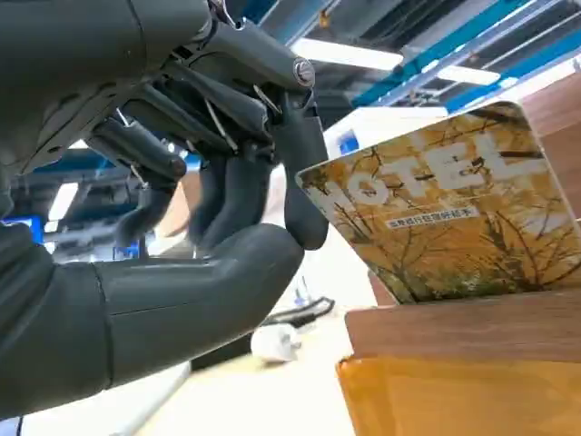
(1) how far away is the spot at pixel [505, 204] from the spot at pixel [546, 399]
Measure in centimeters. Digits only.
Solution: 4.6
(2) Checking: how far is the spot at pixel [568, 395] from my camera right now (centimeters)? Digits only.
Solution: 8.0
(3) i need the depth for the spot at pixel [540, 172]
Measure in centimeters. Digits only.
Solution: 6.7
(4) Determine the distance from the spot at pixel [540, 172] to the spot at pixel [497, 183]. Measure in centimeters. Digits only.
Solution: 0.7
